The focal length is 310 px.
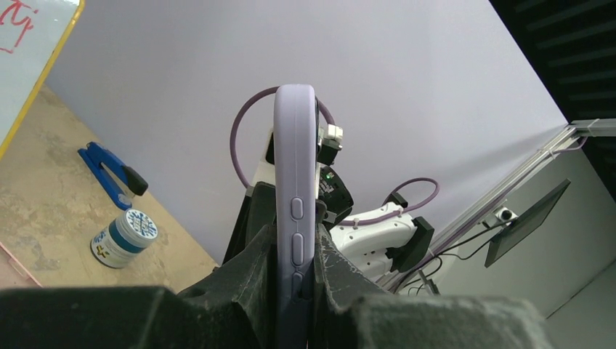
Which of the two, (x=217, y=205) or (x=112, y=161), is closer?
(x=112, y=161)

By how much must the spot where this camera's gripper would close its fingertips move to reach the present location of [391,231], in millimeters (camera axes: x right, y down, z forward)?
(129, 59, 336)

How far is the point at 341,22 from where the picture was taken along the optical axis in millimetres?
737

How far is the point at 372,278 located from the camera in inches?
21.59

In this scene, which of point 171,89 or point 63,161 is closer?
point 63,161

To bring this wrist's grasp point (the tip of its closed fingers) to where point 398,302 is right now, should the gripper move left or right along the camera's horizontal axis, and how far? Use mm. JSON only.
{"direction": "right", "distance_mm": 17}

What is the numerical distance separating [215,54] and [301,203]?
0.735 meters

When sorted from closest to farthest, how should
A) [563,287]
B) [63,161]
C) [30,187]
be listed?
[30,187] → [63,161] → [563,287]

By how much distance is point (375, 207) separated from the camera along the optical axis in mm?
806

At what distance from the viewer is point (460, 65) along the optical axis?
30.34 inches

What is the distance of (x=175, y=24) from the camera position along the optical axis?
71.3 cm

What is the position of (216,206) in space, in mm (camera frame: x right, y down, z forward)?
(-240, 71, 776)

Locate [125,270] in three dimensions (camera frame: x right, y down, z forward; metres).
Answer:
(-0.296, 0.146, 0.489)

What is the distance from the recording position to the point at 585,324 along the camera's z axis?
8.715 feet

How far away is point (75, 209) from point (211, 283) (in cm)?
53.9

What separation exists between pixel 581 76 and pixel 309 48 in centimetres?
228.6

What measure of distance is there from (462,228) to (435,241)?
7.5cm

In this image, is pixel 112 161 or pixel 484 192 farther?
pixel 484 192

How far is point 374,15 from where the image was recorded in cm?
73.9

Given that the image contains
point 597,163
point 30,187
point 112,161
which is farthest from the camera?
point 597,163

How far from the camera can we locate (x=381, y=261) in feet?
1.750

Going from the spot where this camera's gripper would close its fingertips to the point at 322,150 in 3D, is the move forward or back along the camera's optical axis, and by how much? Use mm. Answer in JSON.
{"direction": "forward", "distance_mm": 115}

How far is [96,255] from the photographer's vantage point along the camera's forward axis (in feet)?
1.492

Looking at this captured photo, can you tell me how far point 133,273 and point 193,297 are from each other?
1.713ft

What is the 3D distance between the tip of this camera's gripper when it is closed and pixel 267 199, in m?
0.104

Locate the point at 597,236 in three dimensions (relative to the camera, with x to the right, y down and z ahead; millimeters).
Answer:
(2580, 535, 2798)

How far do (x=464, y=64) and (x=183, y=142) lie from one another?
28.21 inches
